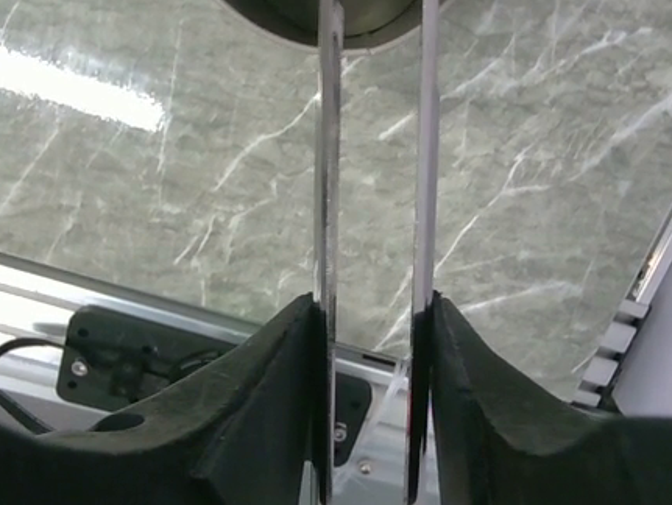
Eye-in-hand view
What's the distance to pixel (276,261) from the camera position? 39.3 centimetres
Distance of pixel (306,167) from the lens? 37.0 centimetres
Compute the depth of pixel (244,337) in camera coordinates. 41.4 centimetres
Please compute the straight-line distance between pixel (554,151) and pixel (186,214). 22.8 centimetres
Which has the larger depth value, pixel (493,365) or pixel (554,151)? pixel (554,151)
Range to pixel (180,293)? 40.3 centimetres
What's the depth of pixel (186,214) in this frame? 38.3 centimetres
